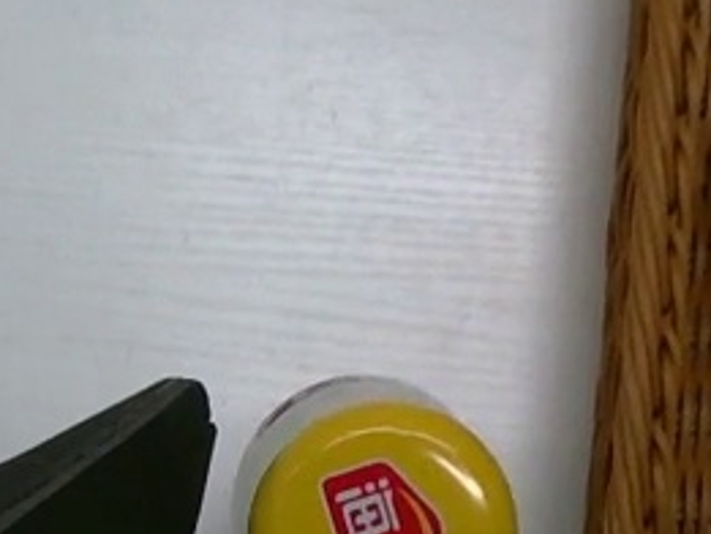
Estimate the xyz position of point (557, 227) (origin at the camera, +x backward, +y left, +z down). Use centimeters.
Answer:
(-33.0, -6.3, -1.2)

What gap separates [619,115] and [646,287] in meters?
0.089

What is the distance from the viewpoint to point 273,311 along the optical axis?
323 millimetres

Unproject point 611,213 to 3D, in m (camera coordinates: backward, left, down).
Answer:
(-0.327, -0.080, -0.017)

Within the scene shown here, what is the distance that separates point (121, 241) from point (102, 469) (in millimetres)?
214

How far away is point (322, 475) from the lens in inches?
5.10

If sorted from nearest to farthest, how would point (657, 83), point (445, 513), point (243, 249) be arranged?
point (445, 513) → point (657, 83) → point (243, 249)

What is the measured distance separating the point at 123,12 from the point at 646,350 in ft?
0.618

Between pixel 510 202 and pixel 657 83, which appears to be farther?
pixel 510 202

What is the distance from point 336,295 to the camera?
325 mm

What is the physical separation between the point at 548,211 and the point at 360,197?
5.8 cm

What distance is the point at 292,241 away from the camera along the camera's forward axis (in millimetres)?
327

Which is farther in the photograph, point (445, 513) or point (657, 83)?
point (657, 83)

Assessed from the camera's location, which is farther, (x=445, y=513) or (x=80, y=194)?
(x=80, y=194)

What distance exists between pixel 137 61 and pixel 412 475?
0.771 ft

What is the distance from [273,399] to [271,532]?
0.189 metres

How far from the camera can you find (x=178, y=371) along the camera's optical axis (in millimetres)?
319

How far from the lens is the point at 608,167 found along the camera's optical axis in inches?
13.16

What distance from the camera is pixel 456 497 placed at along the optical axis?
12.9cm

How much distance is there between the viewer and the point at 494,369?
12.67 inches

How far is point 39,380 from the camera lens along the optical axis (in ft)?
1.044

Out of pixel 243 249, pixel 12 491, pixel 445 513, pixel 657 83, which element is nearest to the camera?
pixel 12 491

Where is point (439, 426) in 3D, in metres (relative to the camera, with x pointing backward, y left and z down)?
(-0.132, -0.011, 0.020)
